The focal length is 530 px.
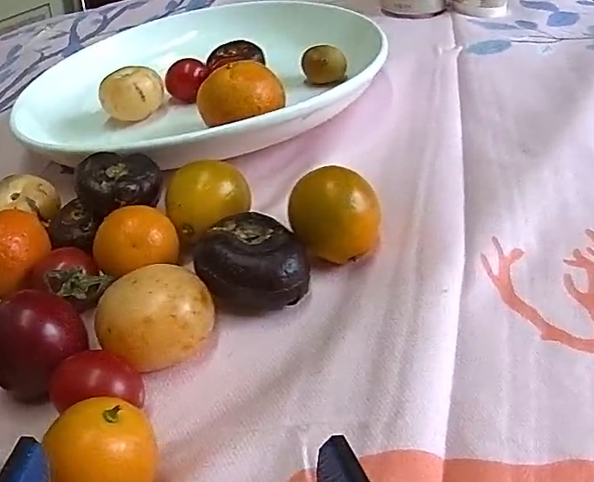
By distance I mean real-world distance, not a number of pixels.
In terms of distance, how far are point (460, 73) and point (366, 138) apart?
111 millimetres

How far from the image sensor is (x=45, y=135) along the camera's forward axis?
31.0 cm

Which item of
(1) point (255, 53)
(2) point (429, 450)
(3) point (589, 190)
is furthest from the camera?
(1) point (255, 53)

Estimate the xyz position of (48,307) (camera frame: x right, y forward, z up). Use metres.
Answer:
(-0.088, 0.174, -0.023)

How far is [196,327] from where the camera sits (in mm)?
179

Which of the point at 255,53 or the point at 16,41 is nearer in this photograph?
the point at 255,53

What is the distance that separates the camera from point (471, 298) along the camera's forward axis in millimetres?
192

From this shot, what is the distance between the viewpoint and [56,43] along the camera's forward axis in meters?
0.572

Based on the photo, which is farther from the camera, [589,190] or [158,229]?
[589,190]

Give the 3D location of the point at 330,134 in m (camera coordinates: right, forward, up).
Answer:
(0.020, 0.300, 0.060)

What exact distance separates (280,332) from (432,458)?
0.241 feet

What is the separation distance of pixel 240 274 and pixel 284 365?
3.6cm

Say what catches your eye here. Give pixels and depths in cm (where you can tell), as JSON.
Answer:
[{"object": "orange-yellow tomato", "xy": [100, 462], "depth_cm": 12.2}, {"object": "plate", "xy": [53, 129]}]

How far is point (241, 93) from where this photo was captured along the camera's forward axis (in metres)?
0.266

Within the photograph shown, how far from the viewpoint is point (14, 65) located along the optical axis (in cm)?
54.7

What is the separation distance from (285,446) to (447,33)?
1.240ft

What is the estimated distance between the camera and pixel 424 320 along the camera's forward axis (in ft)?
0.598

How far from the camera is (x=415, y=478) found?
0.139 m
